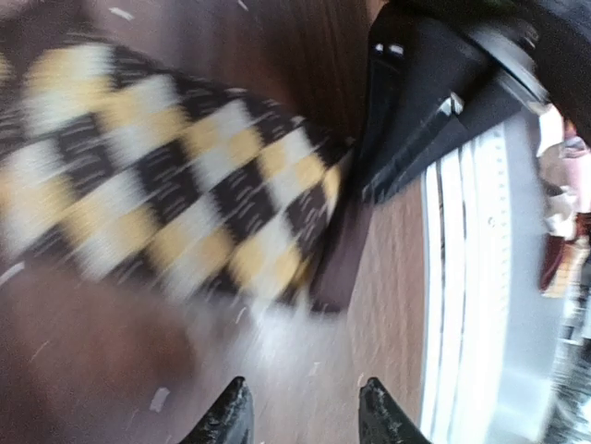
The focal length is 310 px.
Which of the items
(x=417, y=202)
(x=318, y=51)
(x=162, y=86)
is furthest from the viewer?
(x=417, y=202)

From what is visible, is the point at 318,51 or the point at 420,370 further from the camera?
the point at 420,370

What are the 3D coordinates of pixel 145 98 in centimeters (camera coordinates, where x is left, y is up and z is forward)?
(5.8, 4.8, 9.7)

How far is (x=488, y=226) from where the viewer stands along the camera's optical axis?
0.21 meters

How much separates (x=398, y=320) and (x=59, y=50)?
0.683ft

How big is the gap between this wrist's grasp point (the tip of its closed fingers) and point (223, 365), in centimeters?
4.2

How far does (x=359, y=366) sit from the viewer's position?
15.5cm

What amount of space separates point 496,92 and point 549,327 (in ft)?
1.53

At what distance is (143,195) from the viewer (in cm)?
9.9

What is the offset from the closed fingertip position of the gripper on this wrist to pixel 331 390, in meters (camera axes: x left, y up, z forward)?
(-0.014, -0.029, 0.053)

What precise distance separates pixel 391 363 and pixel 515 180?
21.1 centimetres

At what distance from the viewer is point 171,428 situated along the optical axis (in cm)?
10.5

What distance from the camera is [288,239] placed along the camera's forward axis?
13.0 centimetres

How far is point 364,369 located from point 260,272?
84 mm

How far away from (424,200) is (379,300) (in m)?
0.07

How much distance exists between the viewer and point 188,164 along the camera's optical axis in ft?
0.35

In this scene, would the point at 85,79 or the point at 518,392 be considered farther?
the point at 518,392

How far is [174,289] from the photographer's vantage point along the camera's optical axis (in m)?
0.11

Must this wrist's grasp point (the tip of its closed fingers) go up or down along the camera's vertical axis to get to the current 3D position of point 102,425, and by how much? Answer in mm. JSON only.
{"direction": "down", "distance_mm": 24}

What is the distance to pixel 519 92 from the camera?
3.11 inches

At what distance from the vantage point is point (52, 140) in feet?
0.26

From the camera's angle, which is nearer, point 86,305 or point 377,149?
point 86,305

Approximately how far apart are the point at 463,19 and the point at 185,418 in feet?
0.57

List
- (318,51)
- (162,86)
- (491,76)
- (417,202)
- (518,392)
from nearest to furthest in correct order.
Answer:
(491,76) → (162,86) → (318,51) → (417,202) → (518,392)

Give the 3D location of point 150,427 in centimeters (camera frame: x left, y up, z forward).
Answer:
(6.3, -8.1, 10.0)

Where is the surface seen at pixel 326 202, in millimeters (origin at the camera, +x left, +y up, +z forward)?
(-10, 13, 139)

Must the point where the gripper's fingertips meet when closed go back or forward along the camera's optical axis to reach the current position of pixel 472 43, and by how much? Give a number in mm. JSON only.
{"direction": "back", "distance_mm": 22}
